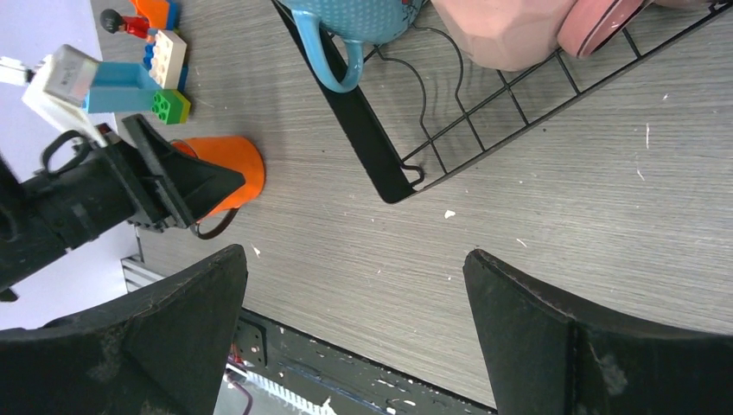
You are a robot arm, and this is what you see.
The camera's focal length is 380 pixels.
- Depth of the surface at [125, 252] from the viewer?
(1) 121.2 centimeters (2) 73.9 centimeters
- (2)
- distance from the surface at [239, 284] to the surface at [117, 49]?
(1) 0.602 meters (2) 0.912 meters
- (1)
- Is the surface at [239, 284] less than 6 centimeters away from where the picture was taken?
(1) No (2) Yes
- (1)
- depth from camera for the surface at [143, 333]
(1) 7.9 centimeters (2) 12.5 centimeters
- (1)
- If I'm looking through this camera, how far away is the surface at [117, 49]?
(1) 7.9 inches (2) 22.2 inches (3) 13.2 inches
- (2)
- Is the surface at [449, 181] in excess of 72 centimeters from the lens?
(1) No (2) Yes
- (1)
